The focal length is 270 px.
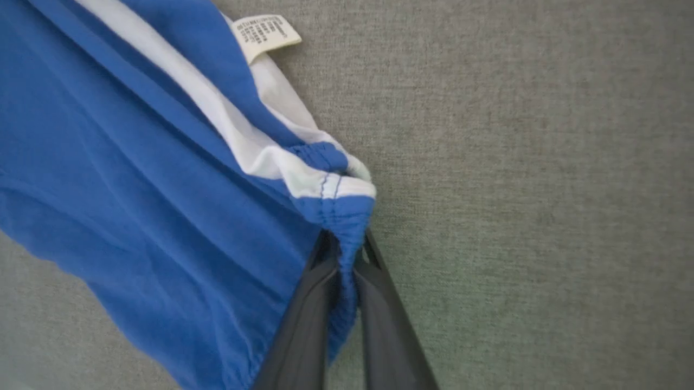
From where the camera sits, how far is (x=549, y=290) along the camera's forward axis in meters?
0.10

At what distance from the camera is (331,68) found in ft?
0.41

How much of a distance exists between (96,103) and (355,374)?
6.90 inches

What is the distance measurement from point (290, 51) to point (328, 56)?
1.9 cm

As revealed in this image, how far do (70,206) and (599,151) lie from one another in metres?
0.26

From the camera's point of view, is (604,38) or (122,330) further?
(122,330)

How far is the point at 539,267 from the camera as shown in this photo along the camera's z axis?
106 millimetres

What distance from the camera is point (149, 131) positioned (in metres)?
0.12

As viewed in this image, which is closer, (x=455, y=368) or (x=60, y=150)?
(x=455, y=368)

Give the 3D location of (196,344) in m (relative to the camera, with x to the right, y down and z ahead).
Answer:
(-0.074, 0.075, 0.131)

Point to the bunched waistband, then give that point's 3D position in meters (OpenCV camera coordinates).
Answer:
(339, 212), at (-0.002, 0.006, 0.084)

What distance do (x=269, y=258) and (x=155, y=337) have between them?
0.08 m

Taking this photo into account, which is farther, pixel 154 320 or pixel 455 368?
pixel 154 320

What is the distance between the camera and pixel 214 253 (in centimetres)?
12.5

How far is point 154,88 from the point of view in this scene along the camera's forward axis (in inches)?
4.61

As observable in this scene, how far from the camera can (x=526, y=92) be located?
0.11m

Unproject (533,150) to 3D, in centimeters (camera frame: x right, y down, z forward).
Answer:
(7.6, -1.7, 10.7)

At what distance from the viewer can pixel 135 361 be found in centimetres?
14.8
